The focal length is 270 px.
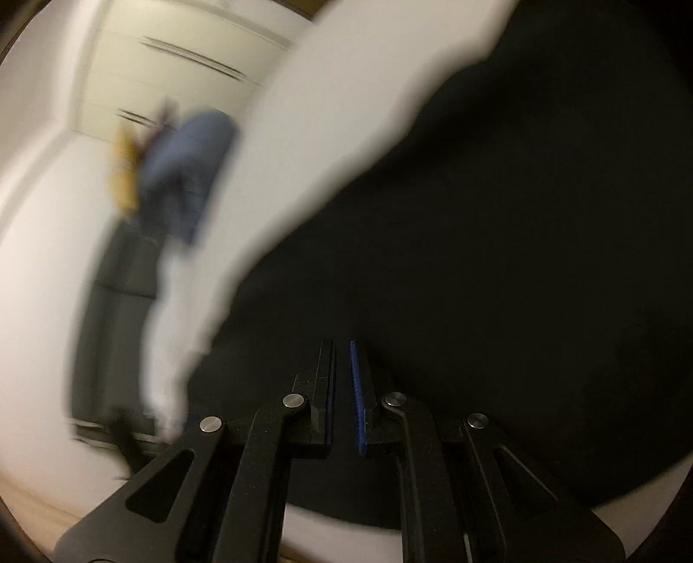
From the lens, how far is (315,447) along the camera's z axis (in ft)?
0.223

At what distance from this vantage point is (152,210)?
0.693m

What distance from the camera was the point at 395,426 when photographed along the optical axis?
7.4 cm

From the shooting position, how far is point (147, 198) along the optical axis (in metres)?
0.655

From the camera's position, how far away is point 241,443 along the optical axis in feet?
0.211

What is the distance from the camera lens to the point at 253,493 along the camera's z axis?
0.138 feet

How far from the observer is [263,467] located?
5.1 centimetres

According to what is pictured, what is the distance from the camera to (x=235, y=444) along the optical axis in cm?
6.3

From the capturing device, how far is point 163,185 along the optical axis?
25.61 inches
